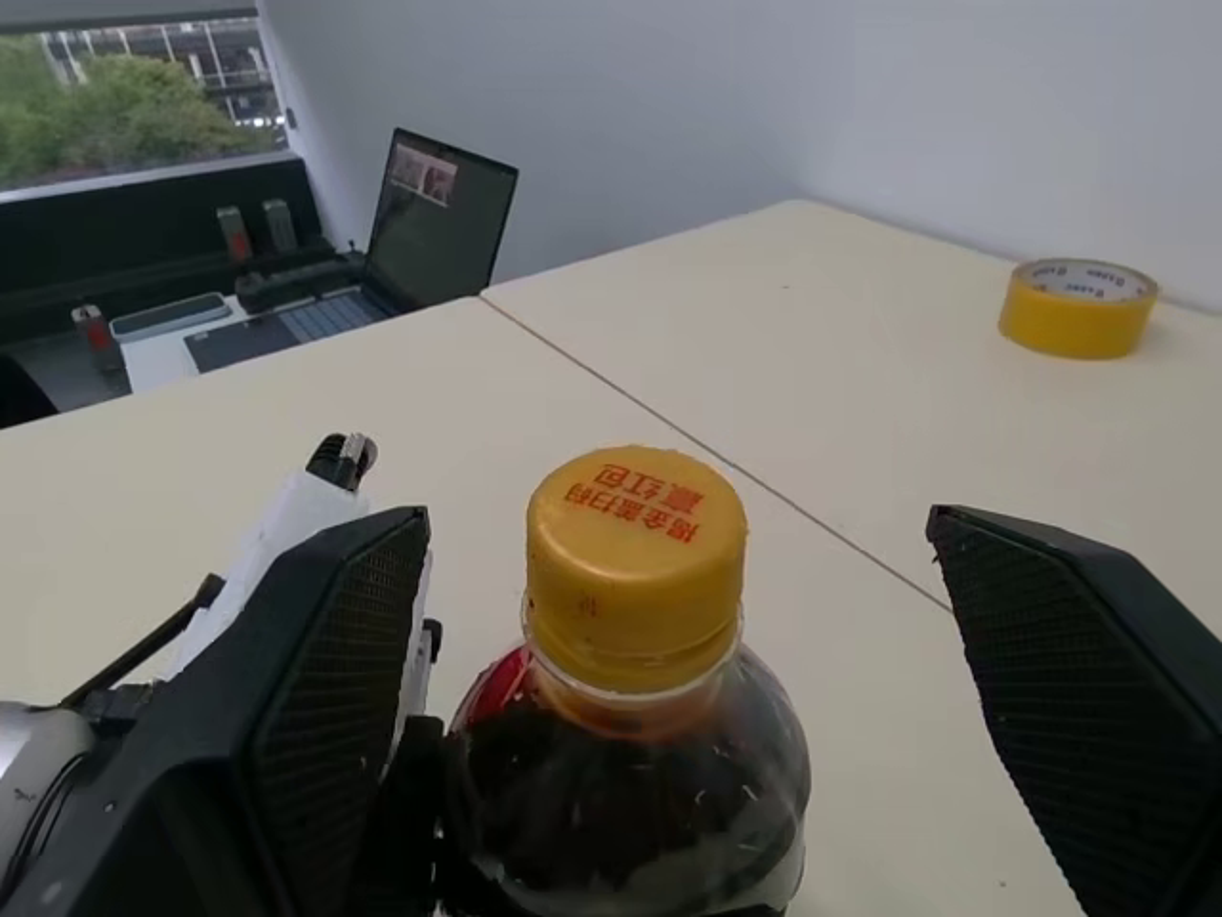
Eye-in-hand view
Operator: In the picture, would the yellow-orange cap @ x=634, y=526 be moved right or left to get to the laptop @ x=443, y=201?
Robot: left
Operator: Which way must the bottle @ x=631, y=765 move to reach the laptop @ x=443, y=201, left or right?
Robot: left
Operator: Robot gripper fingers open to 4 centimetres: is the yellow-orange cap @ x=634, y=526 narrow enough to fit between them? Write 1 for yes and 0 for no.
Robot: 1
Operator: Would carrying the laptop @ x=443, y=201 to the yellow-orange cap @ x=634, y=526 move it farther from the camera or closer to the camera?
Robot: closer
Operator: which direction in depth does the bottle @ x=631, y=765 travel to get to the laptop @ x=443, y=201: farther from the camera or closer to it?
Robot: farther
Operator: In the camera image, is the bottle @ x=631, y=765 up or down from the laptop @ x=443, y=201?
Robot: down
